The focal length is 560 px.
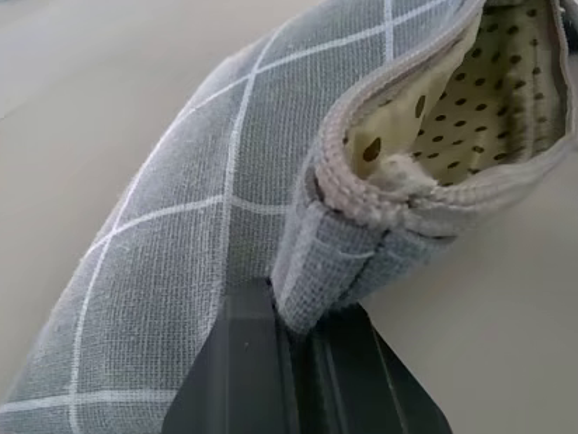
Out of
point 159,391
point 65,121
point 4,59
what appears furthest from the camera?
point 4,59

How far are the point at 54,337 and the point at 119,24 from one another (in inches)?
11.07

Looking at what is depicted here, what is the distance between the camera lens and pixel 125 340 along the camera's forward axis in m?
0.112

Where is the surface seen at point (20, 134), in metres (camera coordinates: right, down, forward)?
(-0.121, -0.038, 0.239)

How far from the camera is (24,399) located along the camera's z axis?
11.4 cm

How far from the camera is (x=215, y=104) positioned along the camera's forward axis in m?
0.143

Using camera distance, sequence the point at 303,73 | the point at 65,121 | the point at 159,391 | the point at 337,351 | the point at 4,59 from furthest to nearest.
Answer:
the point at 4,59 > the point at 65,121 > the point at 303,73 > the point at 159,391 > the point at 337,351

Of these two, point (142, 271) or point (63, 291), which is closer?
point (142, 271)

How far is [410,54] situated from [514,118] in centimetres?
7.0

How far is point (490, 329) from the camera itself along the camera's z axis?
13.8 cm

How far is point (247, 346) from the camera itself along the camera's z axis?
2.66 inches

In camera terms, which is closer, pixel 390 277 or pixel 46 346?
pixel 390 277

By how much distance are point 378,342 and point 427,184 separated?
2.1 centimetres

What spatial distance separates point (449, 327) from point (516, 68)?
0.068 meters

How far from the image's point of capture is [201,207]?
12.2cm

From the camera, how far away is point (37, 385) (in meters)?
0.113

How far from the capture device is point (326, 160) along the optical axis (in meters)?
0.066

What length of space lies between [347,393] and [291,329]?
1.3cm

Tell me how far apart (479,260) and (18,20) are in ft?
1.186

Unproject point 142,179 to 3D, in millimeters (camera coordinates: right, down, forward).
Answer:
(-38, -10, 143)

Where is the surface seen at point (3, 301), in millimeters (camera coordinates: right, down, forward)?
(-84, 25, 152)

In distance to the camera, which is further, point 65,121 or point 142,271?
point 65,121

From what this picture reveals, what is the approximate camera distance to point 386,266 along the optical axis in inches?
2.71
